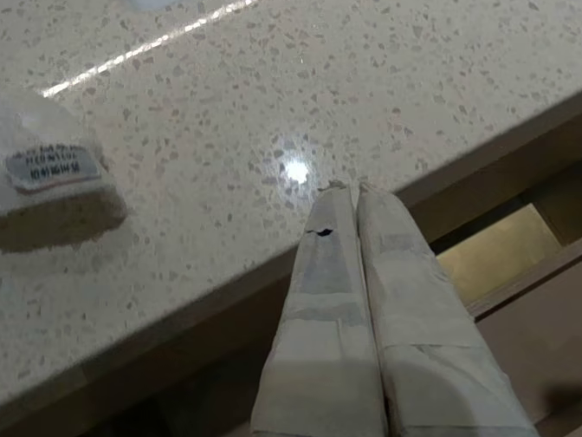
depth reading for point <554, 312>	30.6 inches
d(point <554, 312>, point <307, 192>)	26.7 inches
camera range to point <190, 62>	9.8 inches
